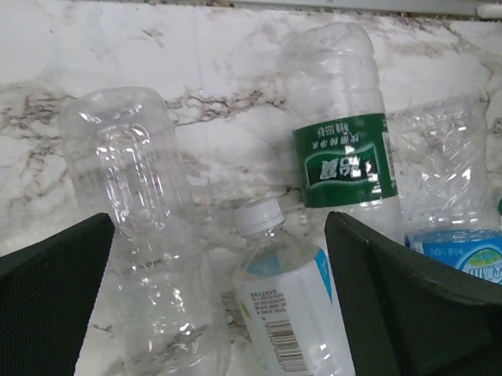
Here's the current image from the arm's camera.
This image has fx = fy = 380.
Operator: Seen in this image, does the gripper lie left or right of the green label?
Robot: left
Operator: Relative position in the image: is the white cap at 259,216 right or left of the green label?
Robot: left
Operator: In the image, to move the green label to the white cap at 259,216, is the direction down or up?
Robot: down
